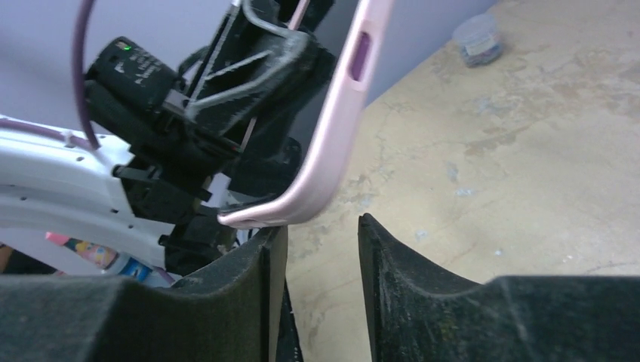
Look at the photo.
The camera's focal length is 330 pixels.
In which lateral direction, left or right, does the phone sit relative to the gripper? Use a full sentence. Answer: Relative to my fingers, the phone is on my left.
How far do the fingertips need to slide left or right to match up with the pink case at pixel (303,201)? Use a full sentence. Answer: The lateral shift required before the jaws line up with the pink case at pixel (303,201) is 4 mm to the left.
